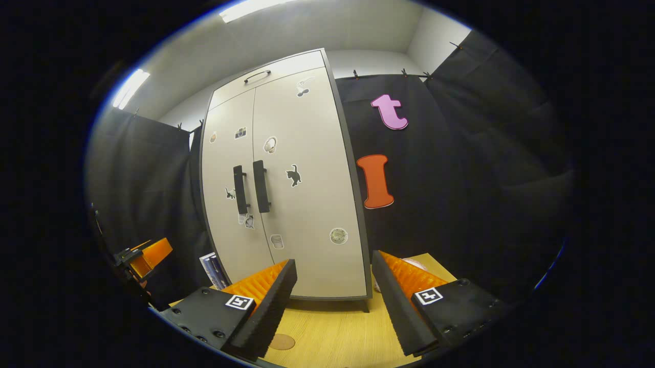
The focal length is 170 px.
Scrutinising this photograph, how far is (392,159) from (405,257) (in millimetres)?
649

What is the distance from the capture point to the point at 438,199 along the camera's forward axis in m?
0.777

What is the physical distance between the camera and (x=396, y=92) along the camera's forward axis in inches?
32.14

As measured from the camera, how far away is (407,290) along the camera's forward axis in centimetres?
7.7

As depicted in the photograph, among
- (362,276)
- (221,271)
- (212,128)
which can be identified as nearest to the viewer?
(362,276)

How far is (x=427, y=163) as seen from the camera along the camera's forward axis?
0.790 metres

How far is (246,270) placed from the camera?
1.421 feet

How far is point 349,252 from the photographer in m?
0.378

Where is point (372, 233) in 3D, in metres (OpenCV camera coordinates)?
(0.241, 0.283, 0.842)

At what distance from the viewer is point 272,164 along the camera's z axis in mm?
402

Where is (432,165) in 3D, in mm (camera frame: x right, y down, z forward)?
(587, -145, 785)

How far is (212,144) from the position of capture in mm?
455

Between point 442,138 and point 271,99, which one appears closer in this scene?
point 271,99

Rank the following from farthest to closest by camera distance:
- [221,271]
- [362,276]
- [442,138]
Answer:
1. [442,138]
2. [221,271]
3. [362,276]

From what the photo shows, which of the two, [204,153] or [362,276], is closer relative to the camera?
[362,276]

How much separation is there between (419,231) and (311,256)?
0.699m

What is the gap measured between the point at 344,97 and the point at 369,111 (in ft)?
0.604

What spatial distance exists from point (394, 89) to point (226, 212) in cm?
117.2

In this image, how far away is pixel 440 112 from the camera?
764 mm

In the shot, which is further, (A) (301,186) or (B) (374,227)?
(B) (374,227)

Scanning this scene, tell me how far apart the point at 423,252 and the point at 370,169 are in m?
0.653

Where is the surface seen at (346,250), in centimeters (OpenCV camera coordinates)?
(4.6, 17.8, 37.9)

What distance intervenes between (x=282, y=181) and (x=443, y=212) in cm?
88.5
